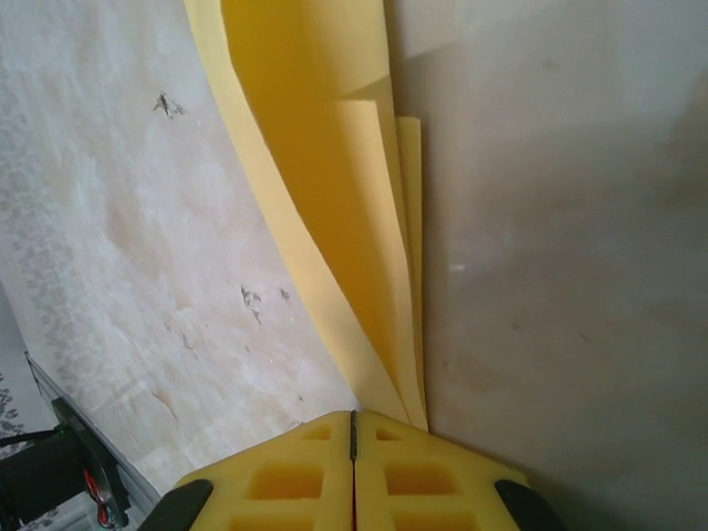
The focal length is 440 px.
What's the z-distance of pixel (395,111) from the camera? 6.4 centimetres
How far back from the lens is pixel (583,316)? 5.4 centimetres
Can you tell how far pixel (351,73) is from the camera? 6.2 centimetres
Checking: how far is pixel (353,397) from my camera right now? 9.3 centimetres
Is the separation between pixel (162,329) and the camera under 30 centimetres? yes
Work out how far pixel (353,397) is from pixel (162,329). 10.7 centimetres
